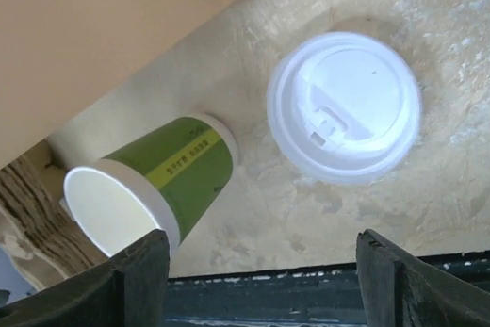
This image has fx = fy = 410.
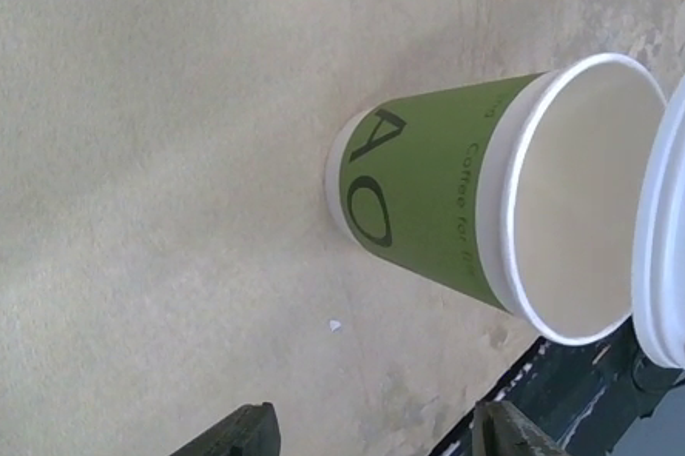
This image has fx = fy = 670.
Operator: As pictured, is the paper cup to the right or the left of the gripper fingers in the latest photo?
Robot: right
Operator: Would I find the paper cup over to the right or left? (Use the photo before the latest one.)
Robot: left
